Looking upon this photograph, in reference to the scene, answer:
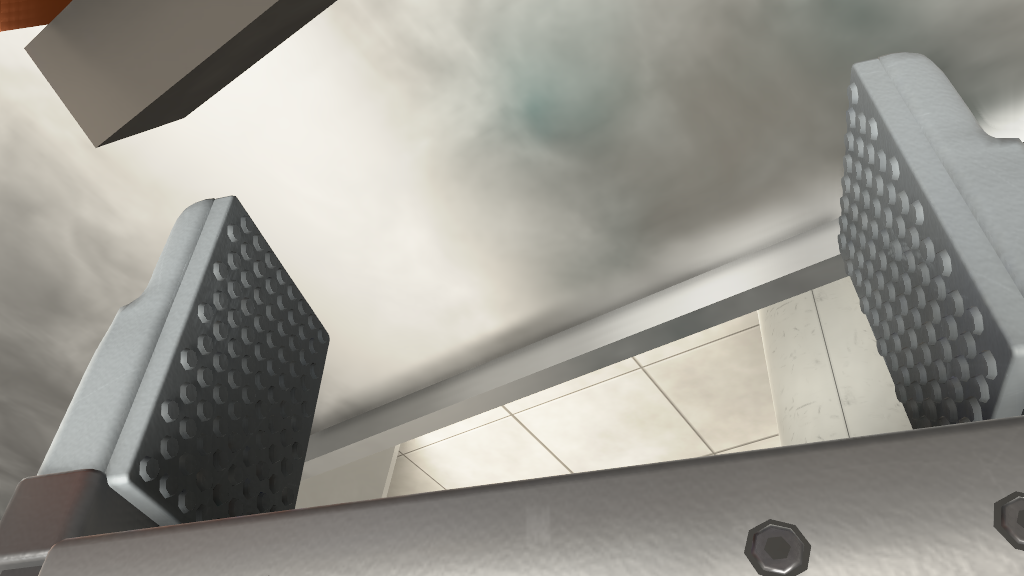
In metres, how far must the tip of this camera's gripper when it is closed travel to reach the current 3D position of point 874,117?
0.052

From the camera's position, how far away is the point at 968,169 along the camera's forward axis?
0.089m

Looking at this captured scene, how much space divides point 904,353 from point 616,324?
0.781ft

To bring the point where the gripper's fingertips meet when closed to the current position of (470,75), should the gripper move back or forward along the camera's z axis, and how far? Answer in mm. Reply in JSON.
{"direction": "forward", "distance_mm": 150}

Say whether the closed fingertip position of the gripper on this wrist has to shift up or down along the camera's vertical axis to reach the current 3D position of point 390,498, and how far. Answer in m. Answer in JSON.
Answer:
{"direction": "down", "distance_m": 0.031}

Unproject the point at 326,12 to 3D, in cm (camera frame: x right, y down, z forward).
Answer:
(-6.4, -9.6, 27.0)

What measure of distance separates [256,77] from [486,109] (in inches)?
3.42

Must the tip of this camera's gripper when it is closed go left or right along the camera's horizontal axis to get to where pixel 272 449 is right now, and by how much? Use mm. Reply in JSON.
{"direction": "left", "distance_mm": 44}

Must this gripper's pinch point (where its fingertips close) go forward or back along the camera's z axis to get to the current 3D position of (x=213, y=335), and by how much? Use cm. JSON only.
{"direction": "back", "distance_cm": 1.8}

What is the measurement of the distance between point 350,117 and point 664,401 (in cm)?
154.8

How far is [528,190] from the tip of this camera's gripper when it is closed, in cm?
18.3

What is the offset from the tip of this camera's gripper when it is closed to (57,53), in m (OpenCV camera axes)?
(-0.104, -0.039, 0.037)

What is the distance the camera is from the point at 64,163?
32.9 centimetres

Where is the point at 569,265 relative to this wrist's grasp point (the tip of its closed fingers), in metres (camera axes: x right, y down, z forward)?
(0.019, 0.001, 0.205)

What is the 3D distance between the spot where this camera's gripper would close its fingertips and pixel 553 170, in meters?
0.177

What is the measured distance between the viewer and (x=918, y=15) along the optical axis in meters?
0.249

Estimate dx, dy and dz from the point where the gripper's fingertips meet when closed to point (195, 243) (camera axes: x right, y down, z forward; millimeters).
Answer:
(-54, 4, -12)

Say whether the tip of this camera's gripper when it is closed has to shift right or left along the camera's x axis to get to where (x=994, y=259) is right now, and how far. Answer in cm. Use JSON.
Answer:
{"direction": "right", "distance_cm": 4.4}

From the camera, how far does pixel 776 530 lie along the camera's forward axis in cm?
6.0

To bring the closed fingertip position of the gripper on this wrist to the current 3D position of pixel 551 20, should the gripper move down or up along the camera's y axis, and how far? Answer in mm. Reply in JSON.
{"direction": "up", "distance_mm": 79}
